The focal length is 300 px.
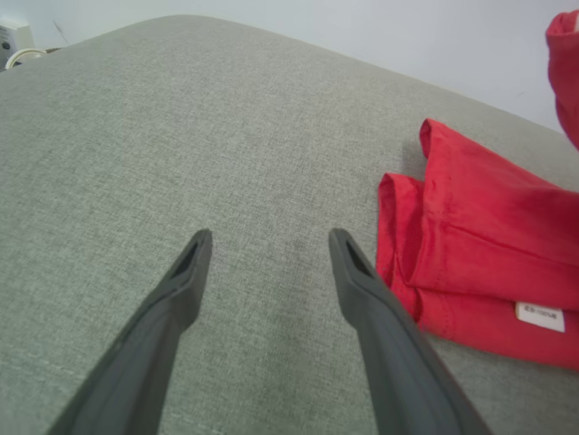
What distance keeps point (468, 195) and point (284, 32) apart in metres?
0.528

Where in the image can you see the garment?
(484, 241)

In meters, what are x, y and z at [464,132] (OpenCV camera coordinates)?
(0.159, -0.077, 0.279)

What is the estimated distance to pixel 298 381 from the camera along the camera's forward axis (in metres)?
0.121

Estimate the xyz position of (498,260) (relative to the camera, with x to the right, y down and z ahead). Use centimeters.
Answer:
(10.6, 2.2, 15.3)

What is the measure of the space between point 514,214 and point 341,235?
0.132 m

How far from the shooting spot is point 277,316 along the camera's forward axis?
135 millimetres

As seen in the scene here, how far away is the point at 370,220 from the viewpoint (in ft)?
0.585

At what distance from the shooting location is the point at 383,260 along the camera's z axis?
0.526ft

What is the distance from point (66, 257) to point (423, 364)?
0.493ft

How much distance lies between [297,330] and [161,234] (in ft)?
0.272

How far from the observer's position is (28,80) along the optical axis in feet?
0.676

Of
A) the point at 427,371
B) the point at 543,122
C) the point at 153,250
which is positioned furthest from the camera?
the point at 543,122

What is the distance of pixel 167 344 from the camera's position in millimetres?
70

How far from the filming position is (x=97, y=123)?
183 millimetres

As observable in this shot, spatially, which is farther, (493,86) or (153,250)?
(493,86)

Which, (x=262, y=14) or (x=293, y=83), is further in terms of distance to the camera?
(x=262, y=14)

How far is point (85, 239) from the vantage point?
135 millimetres
